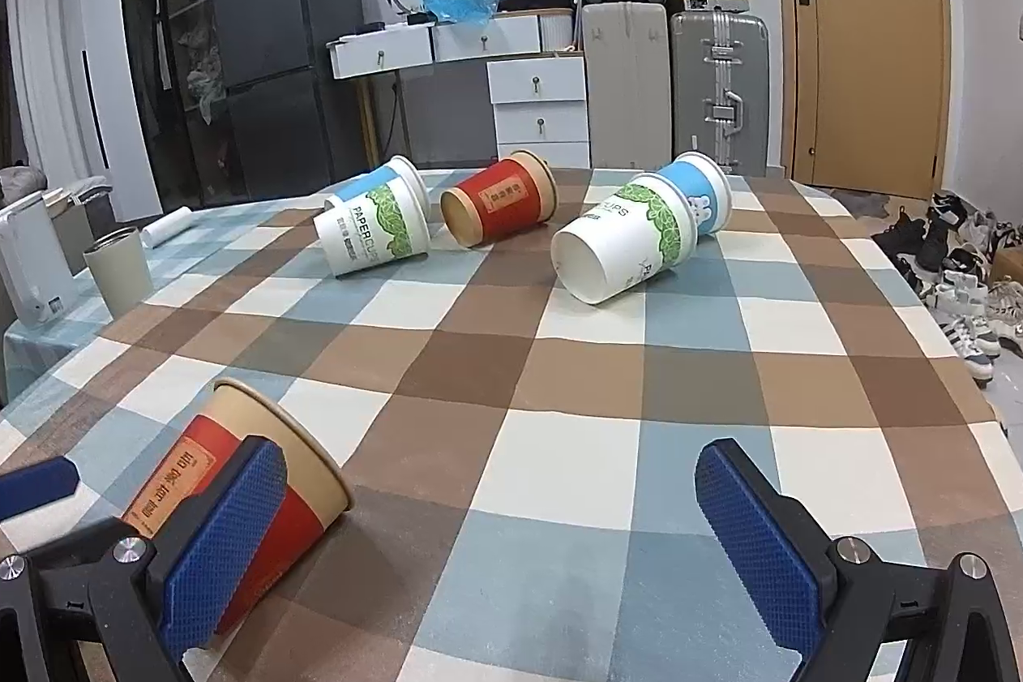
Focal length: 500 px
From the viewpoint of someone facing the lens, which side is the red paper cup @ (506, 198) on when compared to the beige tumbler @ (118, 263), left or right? Left.
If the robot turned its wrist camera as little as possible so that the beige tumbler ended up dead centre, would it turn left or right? Left.
